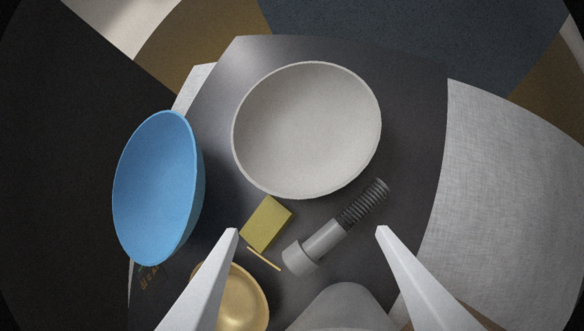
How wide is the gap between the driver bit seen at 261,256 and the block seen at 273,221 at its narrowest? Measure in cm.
~0.5 cm
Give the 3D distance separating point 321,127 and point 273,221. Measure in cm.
~10.6 cm
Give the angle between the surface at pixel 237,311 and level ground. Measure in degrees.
~0°
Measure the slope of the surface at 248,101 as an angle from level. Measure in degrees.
~70°
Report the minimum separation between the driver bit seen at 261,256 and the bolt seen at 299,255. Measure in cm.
~1.5 cm
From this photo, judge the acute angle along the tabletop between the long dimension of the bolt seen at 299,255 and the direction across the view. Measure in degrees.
~40°
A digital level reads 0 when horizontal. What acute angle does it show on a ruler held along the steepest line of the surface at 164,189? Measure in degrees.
~0°
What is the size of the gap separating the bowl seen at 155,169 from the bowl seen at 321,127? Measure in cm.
~3.2 cm
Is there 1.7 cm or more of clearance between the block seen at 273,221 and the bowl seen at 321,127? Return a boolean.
False
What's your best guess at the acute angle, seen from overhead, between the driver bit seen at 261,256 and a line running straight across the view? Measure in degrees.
~31°
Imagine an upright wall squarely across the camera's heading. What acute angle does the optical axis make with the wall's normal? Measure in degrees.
~68°
